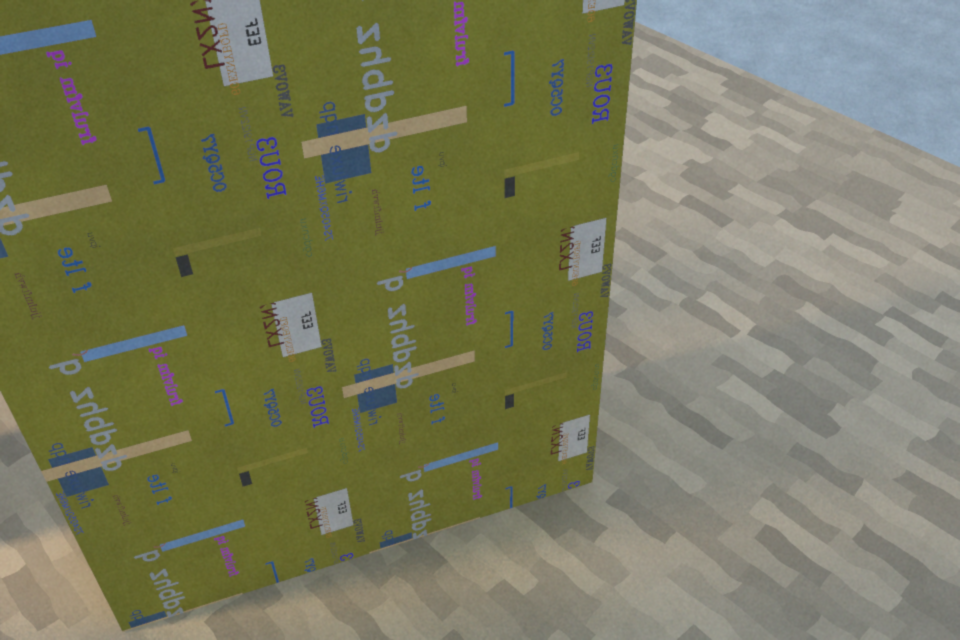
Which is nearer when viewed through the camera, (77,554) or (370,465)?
(370,465)

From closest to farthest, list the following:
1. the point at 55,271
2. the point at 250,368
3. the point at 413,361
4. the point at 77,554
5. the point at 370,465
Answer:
the point at 55,271
the point at 250,368
the point at 413,361
the point at 370,465
the point at 77,554

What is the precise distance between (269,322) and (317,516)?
0.352 feet

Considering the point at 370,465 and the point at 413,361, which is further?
the point at 370,465

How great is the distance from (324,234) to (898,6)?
2038 millimetres

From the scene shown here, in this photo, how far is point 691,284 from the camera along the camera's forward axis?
55.6 centimetres

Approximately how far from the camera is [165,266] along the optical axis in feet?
1.005

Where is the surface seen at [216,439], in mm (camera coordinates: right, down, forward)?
(-91, 41, 362)

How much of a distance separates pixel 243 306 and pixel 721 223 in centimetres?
34.3

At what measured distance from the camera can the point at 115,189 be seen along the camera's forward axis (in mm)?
284

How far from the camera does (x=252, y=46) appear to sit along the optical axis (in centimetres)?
27.0

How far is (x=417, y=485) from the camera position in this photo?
0.420 m

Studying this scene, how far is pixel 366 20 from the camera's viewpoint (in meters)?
0.277

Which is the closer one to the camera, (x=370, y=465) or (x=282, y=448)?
(x=282, y=448)

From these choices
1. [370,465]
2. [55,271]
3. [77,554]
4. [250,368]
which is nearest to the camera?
[55,271]

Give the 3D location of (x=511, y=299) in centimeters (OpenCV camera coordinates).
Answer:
(1.1, -0.7, 36.7)

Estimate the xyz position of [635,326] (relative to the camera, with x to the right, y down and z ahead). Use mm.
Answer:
(79, 3, 534)

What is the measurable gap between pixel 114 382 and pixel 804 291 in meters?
0.363

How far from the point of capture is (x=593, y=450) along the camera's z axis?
44.7 centimetres

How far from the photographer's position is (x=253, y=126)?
0.286 metres

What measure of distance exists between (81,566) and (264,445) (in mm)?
126

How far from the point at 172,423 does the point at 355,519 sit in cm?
9.9

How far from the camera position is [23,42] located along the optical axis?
0.249 meters
